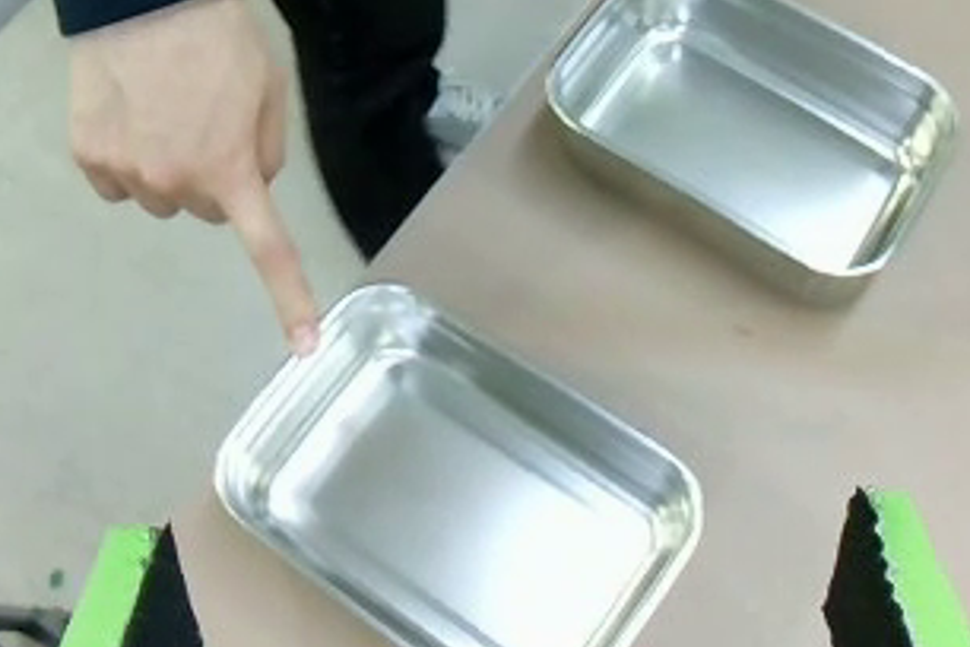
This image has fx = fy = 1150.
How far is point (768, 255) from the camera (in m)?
0.513
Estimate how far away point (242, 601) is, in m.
0.497
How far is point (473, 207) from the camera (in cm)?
57.9
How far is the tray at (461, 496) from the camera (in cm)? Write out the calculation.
Physical size ≈ 12.9 cm
Edge pixels: (372, 621), (543, 377)
Apparent size = sqrt((543 - 372)^2 + (621 - 377)^2) = 298 px
Distance from the camera = focal length * physical size / apparent size = 1150 * 12.9 / 298 = 49.8 cm
